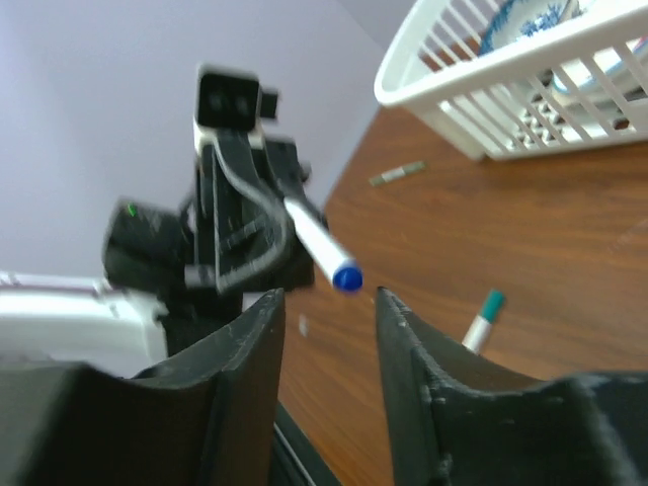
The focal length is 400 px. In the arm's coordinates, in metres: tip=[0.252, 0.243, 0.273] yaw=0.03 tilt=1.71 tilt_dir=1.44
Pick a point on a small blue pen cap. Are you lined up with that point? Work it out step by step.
Small blue pen cap: at (347, 278)
Spot straight below the gripper: (624, 482)
Offset right in the picture ~ 0.021 m (measured in the arm's xy plane; from this camera angle, the point appears left of the landing spot)
Offset up in the picture ~ -0.015 m (measured in the arm's xy plane; from this camera angle, the point appears above the landing spot)
Picture right, in the arm's axes = (cos(yaw), sin(yaw)) = (cos(0.03), sin(0.03)) = (1.000, 0.030)
Picture up, in the arm's axes = (-sin(yaw), cos(yaw)) = (-0.030, 1.000)
Move = offset right * picture right + offset up * picture up = 0.021 * (1.000, 0.030) + (-0.015) * (-0.030, 1.000) = (0.021, -0.014) m
New position = tip + move = (0.252, 0.243) + (0.021, -0.014) = (0.273, 0.229) m
Length of the move = sqrt(0.021**2 + (-0.014)**2) = 0.025 m
Lined up (within 0.02 m)? 0.025 >= 0.02, so no
